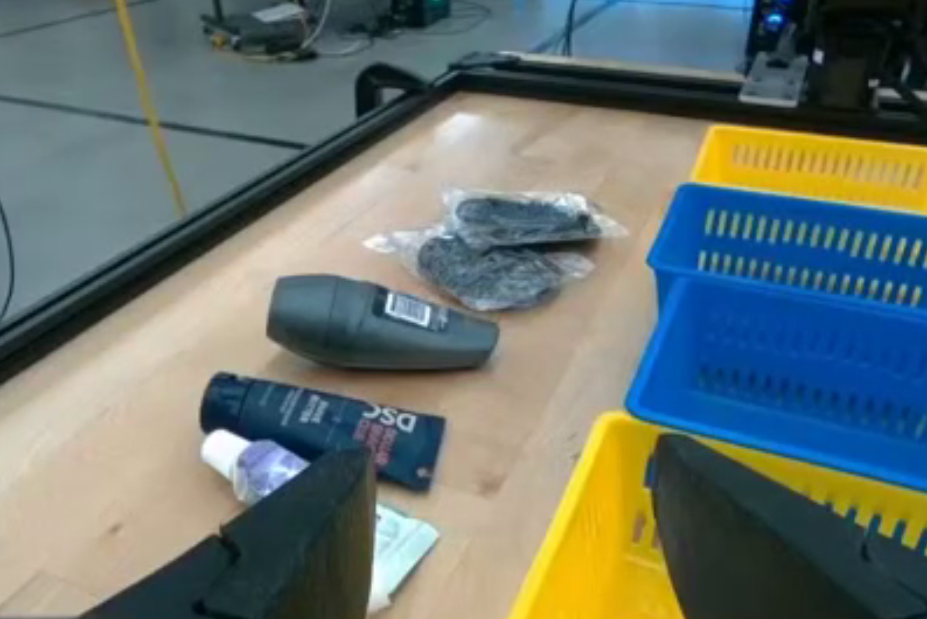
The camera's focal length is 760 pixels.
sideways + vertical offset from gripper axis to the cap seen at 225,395 The in-plane displacement from the gripper axis to the cap seen at 225,395 amounts to 10.4 cm left and 8.3 cm down.
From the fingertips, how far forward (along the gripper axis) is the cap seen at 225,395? Estimated 20.0 cm.
